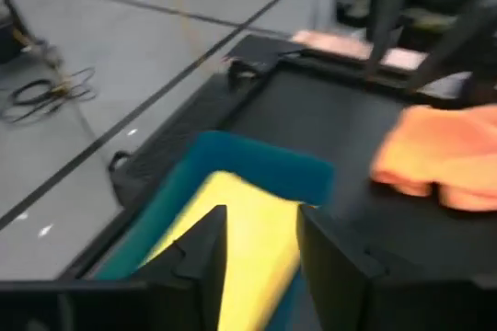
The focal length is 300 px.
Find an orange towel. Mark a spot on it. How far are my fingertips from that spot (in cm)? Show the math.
Where the fingertips would meet: at (263, 220), depth ≈ 11.0 cm
Orange towel: at (459, 150), depth ≈ 40.2 cm
Ahead = object depth − fingertip depth = 40.2 − 11.0 = 29.2 cm
Right of the fingertips ≈ 29.5 cm
Down from the fingertips ≈ -4.4 cm
Total distance = √(ahead² + right² + down²) = √(29.2² + 29.5² + (-4.4)²) = 41.7 cm
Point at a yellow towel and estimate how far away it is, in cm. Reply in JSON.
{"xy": [263, 251], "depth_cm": 35.3}
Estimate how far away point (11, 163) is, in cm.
175.2
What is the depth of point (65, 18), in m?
3.00
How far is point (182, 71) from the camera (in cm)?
226.6
